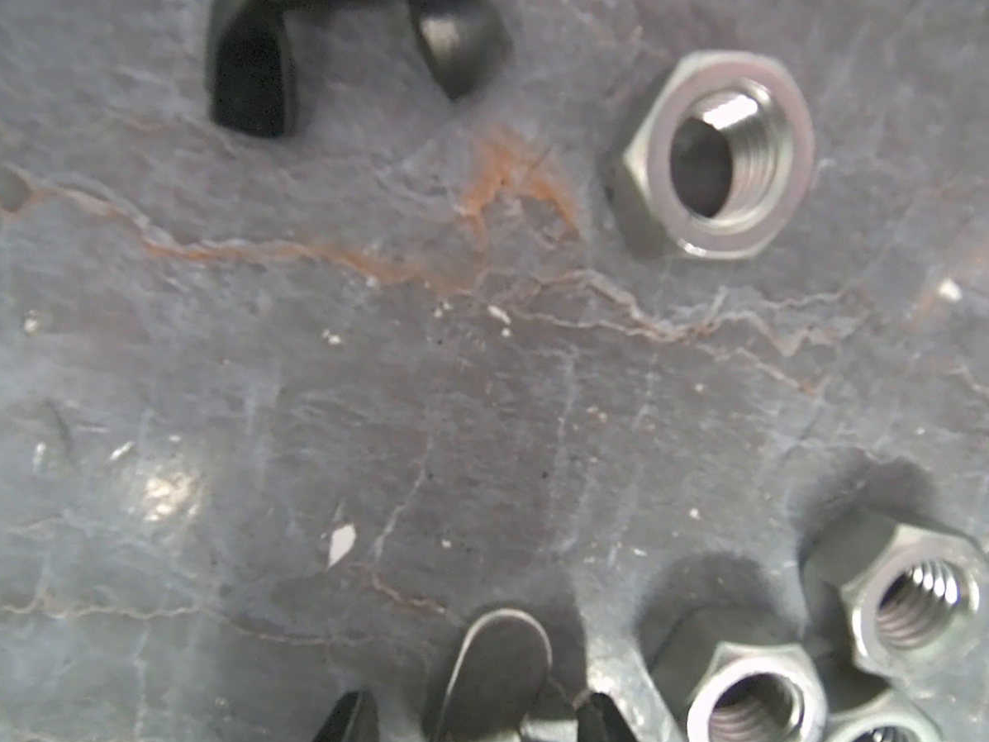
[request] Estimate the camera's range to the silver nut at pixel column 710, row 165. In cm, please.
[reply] 8.2
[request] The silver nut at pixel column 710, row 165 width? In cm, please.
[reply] 2.6
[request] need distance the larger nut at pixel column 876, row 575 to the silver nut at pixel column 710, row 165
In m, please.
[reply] 0.064
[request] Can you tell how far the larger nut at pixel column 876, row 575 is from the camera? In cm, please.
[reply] 8.6
